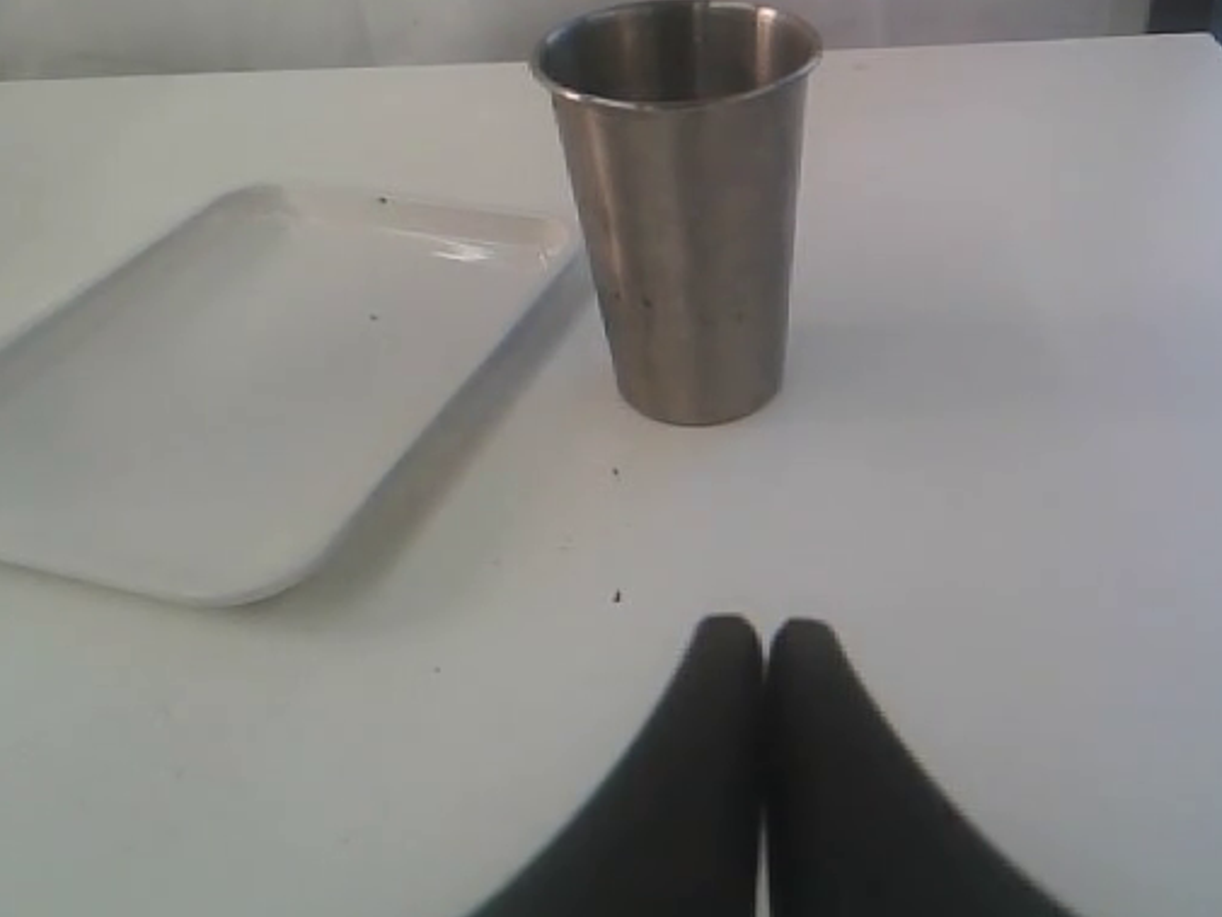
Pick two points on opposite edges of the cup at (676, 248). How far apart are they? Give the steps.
Physical size ≈ 13.9 cm
Edge pixels: (676, 1), (676, 422)
Size in pixels = 422 - 1 = 421 px
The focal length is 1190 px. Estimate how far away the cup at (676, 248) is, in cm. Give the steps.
Distance = focal length × physical size / size in pixels = 1190 × 13.9 / 421 = 39.3 cm
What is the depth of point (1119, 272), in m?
0.494
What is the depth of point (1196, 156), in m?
0.585
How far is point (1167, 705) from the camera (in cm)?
31.0
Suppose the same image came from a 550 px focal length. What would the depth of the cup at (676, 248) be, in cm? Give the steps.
Distance = focal length × physical size / size in pixels = 550 × 13.9 / 421 = 18.2 cm
